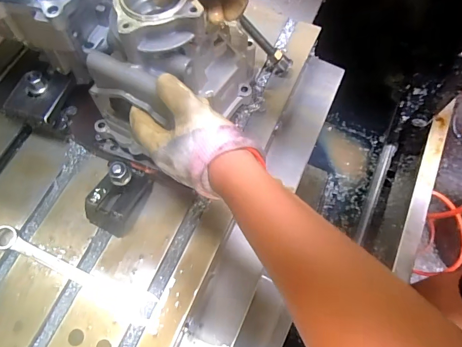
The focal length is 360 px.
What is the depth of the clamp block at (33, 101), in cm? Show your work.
Endpoints: (57, 72), (23, 121)
Physical span ≈ 8.8 cm
Span in pixels = √((57 − 23)² + (121 − 72)²) = 60 px
Distance = focal length × physical span / span in pixels = 360 × 8.8 / 60 = 52.8 cm
